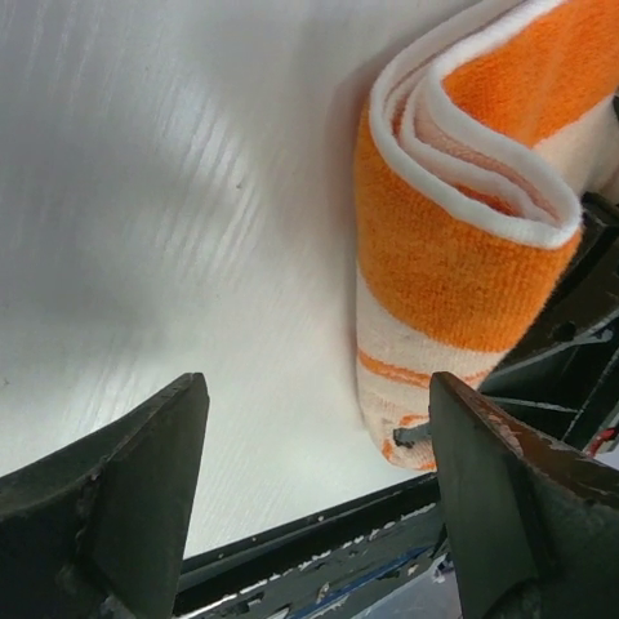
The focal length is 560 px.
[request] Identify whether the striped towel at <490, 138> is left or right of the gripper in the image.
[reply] Right
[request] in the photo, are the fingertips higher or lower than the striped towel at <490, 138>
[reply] Lower
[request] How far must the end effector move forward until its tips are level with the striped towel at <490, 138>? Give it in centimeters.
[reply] Approx. 3.1 cm
